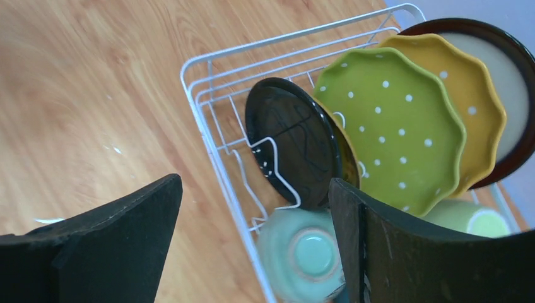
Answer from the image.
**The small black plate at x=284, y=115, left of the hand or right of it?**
right

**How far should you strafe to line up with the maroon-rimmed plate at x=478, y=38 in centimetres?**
right by 21.8 cm

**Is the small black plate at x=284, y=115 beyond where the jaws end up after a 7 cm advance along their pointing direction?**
yes

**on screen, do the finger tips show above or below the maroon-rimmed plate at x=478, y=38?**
below

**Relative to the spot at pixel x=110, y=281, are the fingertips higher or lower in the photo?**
higher

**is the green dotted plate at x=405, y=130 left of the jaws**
no

